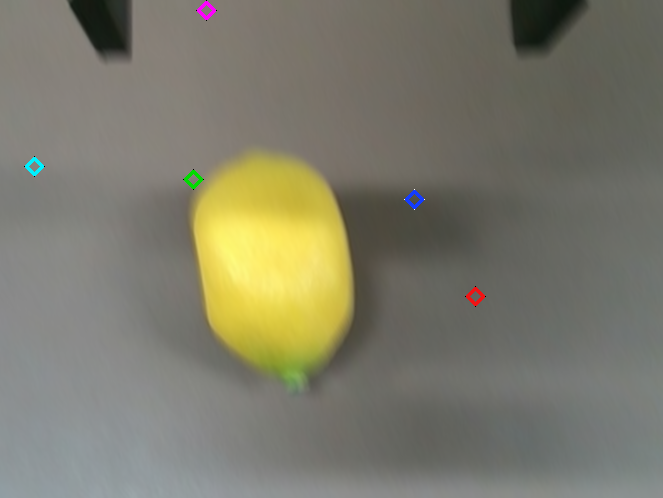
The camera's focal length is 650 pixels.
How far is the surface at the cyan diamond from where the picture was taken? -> About 28.2 cm.
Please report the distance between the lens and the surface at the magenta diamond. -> About 32.5 cm.
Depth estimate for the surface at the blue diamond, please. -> About 29.9 cm.
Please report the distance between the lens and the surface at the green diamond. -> About 28.9 cm.
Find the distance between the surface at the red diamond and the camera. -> About 28.5 cm.
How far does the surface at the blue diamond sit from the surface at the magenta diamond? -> About 14.2 cm.
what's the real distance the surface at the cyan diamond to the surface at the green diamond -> About 7.2 cm.
